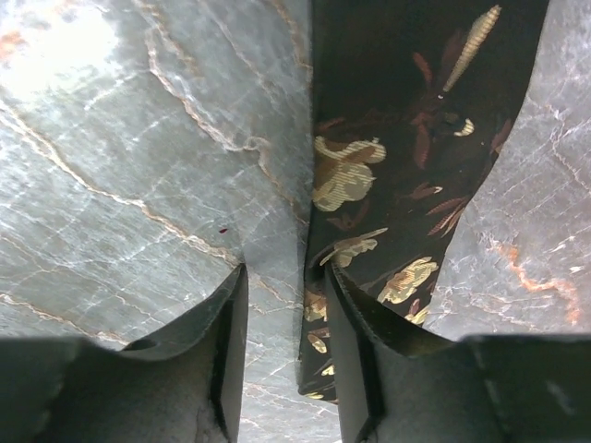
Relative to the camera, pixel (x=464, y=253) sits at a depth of 178 millimetres.
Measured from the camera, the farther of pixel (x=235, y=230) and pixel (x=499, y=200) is pixel (x=499, y=200).
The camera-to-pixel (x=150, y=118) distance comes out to 97 millimetres.
